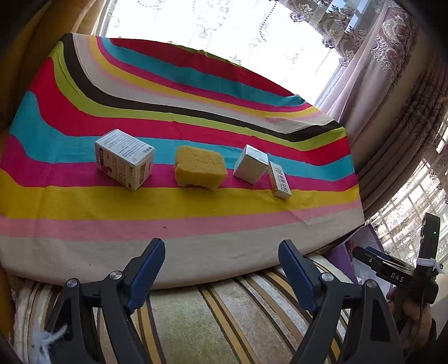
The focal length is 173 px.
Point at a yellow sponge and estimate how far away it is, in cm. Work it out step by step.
Position in the image: (200, 169)
Endpoints: (174, 166), (226, 168)
Apparent span = √((226 − 174)² + (168 − 166)²) = 52 px
Physical span ≈ 6.6 cm
Depth = focal length × physical span ÷ apparent span = 173 × 6.6 ÷ 52 = 22.0 cm
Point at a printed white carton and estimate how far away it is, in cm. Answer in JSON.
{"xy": [124, 160], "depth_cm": 15.2}
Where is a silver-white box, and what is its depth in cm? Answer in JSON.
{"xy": [250, 164], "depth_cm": 25.0}
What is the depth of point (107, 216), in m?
0.148
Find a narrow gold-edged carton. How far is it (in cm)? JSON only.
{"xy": [280, 180], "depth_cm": 28.6}
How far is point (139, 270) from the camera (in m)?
0.075
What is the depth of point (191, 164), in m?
0.204
